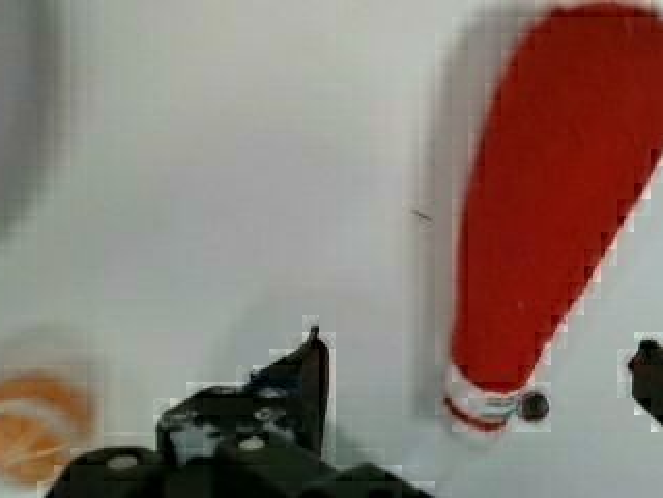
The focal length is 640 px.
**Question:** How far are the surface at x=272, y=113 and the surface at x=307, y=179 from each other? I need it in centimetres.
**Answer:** 3.2

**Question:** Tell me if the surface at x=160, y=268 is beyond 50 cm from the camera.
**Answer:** No

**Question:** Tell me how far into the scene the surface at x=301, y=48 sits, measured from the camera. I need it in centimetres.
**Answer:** 27.2

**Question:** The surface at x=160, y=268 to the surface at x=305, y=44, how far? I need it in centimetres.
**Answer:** 11.4

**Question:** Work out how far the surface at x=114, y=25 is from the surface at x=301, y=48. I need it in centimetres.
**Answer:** 7.8

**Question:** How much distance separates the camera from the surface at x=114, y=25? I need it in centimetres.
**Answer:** 27.2

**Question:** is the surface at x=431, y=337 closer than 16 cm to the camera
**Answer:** No

